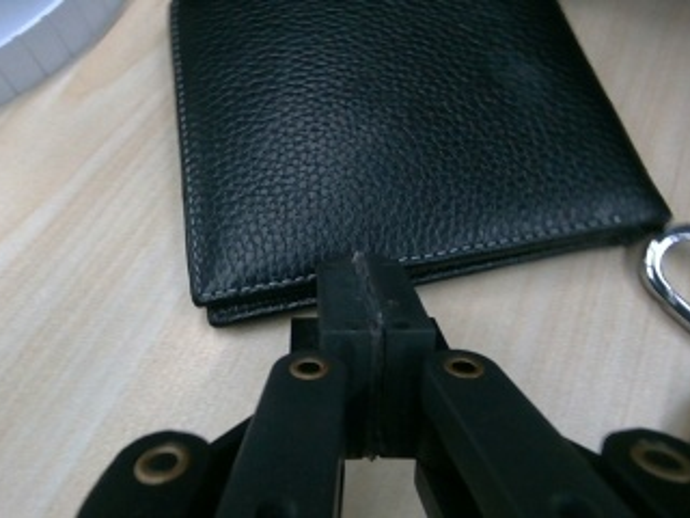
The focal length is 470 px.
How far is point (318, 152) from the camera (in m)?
0.122
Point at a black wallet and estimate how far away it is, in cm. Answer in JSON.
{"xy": [404, 134], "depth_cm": 12.3}
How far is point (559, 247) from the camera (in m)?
0.115
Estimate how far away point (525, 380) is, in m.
0.107
